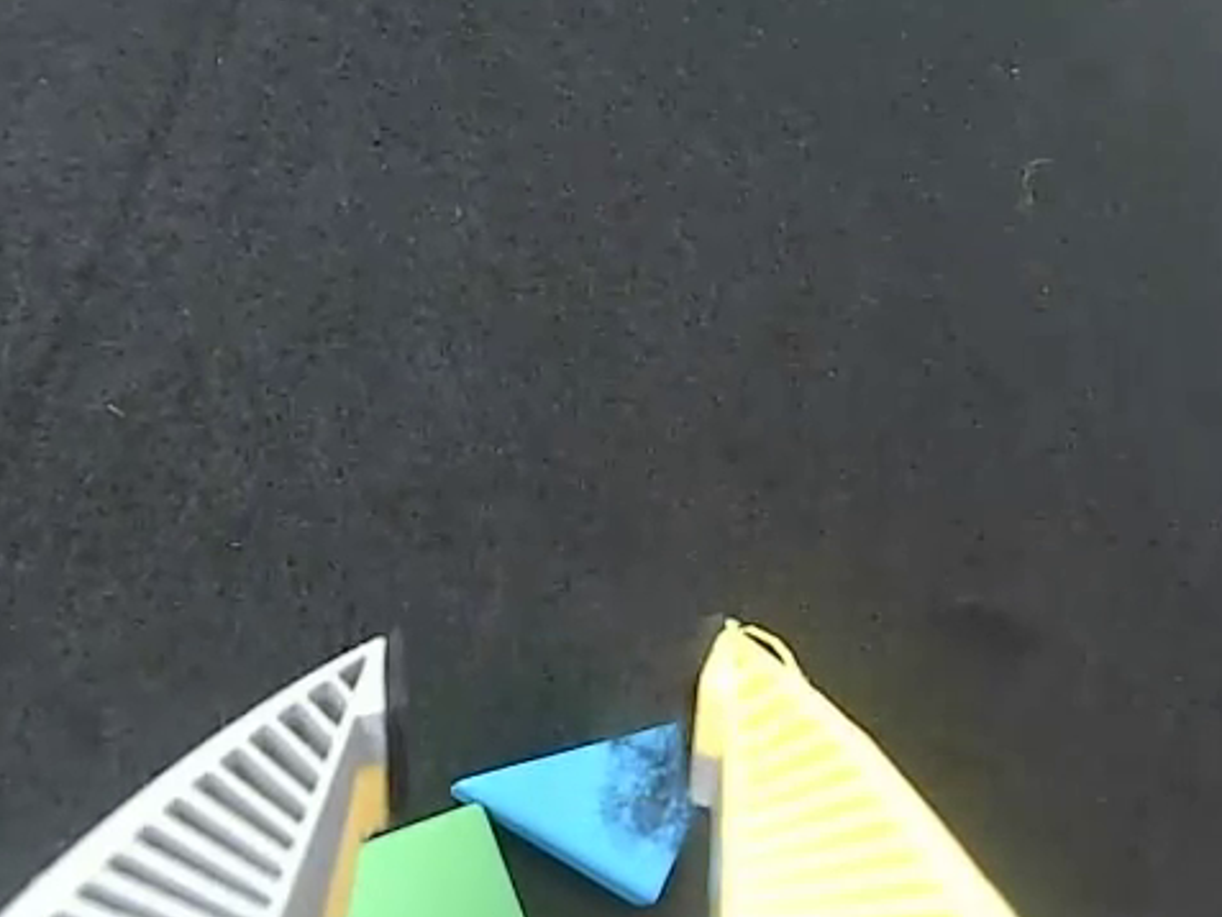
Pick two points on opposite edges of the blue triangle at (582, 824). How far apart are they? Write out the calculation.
True size: about 2.0 cm
Edge pixels: (563, 751), (597, 882)
Size in the image = sqrt((597 - 563)^2 + (882 - 751)^2) = 135 px
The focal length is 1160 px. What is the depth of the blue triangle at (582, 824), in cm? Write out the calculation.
Depth = focal length * true size / size in the image = 1160 * 2.0 / 135 = 17.2 cm
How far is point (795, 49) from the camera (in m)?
0.254
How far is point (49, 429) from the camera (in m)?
0.192
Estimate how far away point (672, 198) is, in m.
0.233
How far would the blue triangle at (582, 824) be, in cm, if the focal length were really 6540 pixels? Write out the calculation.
Depth = focal length * true size / size in the image = 6540 * 2.0 / 135 = 96.9 cm
